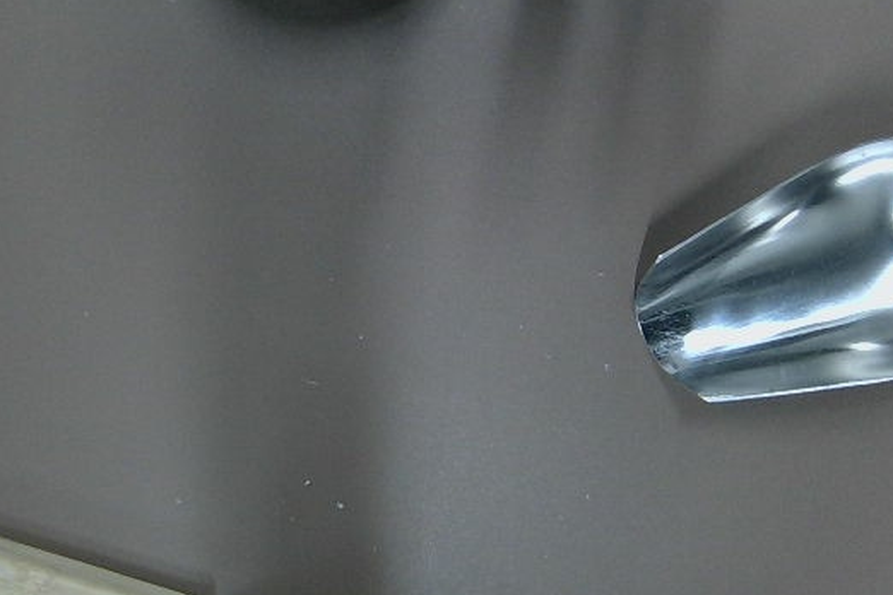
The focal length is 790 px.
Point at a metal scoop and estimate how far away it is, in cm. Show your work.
Position in the image: (810, 291)
Endpoints: (783, 184), (812, 391)
Apparent size = √((812 - 783)² + (391 - 184)²) = 209 px
True size ≈ 8.8 cm
Depth = focal length · true size / apparent size = 790 · 8.8 / 209 = 33.3 cm
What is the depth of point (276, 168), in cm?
36.2
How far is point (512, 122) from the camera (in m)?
0.35
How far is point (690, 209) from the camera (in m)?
0.35
